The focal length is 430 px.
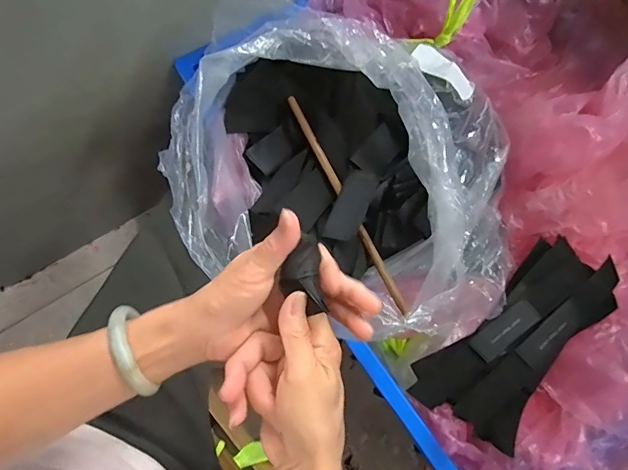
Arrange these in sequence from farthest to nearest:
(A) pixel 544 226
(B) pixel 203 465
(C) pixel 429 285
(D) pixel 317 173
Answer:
(A) pixel 544 226 > (D) pixel 317 173 > (C) pixel 429 285 > (B) pixel 203 465

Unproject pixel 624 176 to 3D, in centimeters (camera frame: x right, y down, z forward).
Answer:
(44.2, -8.3, 58.1)

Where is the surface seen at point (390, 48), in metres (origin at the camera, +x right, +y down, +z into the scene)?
(0.093, -0.226, 0.502)

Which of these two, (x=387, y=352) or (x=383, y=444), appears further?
(x=383, y=444)

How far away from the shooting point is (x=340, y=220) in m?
0.540

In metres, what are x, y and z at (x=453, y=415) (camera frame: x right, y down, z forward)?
(0.183, 0.235, 0.561)

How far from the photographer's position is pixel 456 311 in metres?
0.499

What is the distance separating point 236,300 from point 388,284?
28.1cm

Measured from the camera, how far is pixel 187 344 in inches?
12.62

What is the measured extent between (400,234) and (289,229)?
0.296 metres

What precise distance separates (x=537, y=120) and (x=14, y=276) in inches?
44.87

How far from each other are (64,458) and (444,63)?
60.8cm

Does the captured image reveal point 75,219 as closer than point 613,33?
No

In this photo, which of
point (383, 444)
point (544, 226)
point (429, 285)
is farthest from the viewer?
point (383, 444)

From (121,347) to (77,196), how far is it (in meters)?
0.683

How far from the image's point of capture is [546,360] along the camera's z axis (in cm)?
56.8

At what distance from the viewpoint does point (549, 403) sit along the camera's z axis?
0.597 meters

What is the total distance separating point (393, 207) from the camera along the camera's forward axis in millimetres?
543

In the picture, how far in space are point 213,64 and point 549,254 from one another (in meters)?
0.538

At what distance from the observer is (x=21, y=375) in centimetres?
31.5

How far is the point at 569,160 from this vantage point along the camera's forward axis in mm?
591

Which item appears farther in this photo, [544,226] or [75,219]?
[75,219]

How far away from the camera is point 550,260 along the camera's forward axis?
2.021 ft
